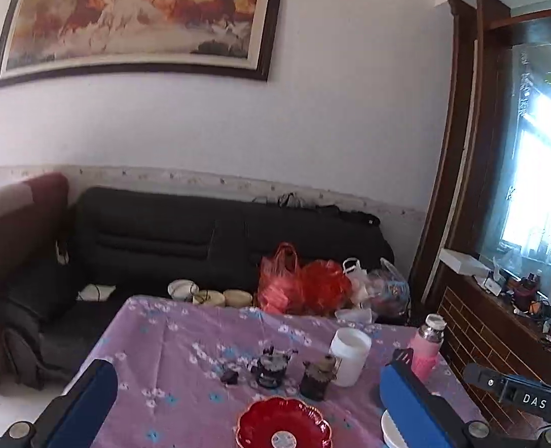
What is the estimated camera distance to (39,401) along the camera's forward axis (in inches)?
38.75

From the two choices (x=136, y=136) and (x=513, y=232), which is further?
(x=136, y=136)

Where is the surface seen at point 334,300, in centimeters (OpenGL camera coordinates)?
(28.0, -35.4, -141.7)

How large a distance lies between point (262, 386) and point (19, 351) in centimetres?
126.1

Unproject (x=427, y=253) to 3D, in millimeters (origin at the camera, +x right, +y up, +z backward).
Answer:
(951, -153, -1785)

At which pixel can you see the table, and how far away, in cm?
(169, 360), 56.9 cm

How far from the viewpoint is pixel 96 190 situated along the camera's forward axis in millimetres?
1568

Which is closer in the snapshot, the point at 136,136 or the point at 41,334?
the point at 41,334

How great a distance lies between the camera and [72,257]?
140.2cm

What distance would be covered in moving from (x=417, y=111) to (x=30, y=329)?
250.0cm

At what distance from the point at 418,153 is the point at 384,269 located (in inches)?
37.07

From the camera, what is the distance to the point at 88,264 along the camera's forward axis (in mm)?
1419

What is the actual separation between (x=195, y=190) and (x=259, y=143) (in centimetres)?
46.2

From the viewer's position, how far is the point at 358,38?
1.689 meters

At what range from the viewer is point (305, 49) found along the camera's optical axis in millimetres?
1673

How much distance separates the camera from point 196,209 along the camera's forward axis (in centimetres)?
163.2

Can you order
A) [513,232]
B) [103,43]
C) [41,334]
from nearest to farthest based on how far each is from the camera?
[41,334], [513,232], [103,43]

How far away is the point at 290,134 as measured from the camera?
5.883 feet
